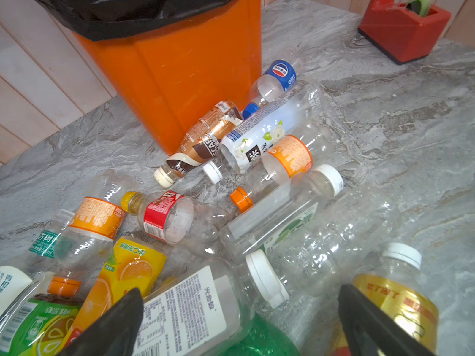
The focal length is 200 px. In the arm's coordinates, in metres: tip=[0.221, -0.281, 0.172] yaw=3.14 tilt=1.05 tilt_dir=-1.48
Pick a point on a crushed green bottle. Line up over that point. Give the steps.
Crushed green bottle: at (254, 344)
Going straight down, the gripper lands at: (259, 312)
Offset right in the image ≈ -0.005 m
Offset up in the image ≈ -0.023 m
Image right, in the arm's axes = (cos(yaw), sin(yaw)) = (cos(3.14), sin(3.14)) = (-1.000, 0.002)
Image up, in the arm's axes = (-sin(yaw), cos(yaw)) = (-0.002, -1.000)
Move = offset right · image right + offset up · image up = -0.005 · (-1.000, 0.002) + (-0.023) · (-0.002, -1.000) = (0.005, 0.023) m
New position = tip + move = (0.221, -0.281) + (0.005, 0.023) = (0.226, -0.258) m
Length of the move = √(0.005² + 0.023²) = 0.024 m
Lined up before moving (within 0.02 m)? 0.024 ≥ 0.02, so no
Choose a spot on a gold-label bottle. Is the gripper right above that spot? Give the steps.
Gold-label bottle: at (393, 305)
Going straight down, the gripper lands at: (259, 312)
Offset right in the image ≈ 0.111 m
Offset up in the image ≈ 0.001 m
Image right, in the arm's axes = (cos(yaw), sin(yaw)) = (cos(3.14), sin(3.14)) = (-1.000, 0.002)
Image up, in the arm's axes = (-sin(yaw), cos(yaw)) = (-0.002, -1.000)
Move = offset right · image right + offset up · image up = 0.111 · (-1.000, 0.002) + 0.001 · (-0.002, -1.000) = (-0.111, -0.001) m
New position = tip + move = (0.221, -0.281) + (-0.111, -0.001) = (0.110, -0.282) m
Length of the move = √((-0.111)² + (-0.001)²) = 0.111 m
Lined up (within 0.02 m)? 0.111 ≥ 0.02, so no
